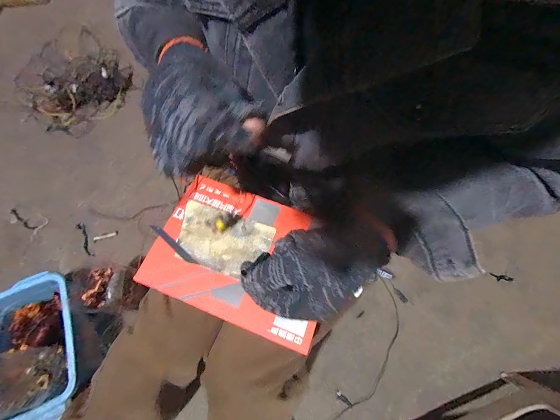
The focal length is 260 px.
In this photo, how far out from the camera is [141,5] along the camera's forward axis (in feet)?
0.83

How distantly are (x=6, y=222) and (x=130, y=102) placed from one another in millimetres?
538

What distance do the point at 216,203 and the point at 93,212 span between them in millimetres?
656

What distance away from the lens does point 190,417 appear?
600 millimetres

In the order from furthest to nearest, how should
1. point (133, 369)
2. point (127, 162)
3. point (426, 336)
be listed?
point (127, 162), point (426, 336), point (133, 369)

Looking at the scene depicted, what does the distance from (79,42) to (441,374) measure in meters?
1.40

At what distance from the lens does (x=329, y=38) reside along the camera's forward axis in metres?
0.20

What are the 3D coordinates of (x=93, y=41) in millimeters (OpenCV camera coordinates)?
(-623, -561, 855)

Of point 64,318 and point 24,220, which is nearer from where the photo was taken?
point 64,318

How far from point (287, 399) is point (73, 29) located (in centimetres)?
116.0

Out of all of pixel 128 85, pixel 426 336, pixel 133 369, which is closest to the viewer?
pixel 133 369

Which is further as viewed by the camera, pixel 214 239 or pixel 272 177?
pixel 272 177

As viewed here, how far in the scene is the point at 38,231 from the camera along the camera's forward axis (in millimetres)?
759

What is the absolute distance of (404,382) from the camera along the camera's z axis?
23.90 inches

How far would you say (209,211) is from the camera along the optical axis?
12.91 inches

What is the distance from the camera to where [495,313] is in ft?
2.29

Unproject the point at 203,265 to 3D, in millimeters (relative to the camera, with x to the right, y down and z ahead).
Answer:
(-90, 65, 300)

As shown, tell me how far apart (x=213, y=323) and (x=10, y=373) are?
462 millimetres

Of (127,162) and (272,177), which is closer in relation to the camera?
(272,177)

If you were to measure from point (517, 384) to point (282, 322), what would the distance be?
650mm

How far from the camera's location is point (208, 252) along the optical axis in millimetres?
306

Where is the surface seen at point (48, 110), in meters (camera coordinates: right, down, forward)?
(-0.748, -0.321, 0.830)

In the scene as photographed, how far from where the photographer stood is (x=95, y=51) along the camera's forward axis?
86.5cm
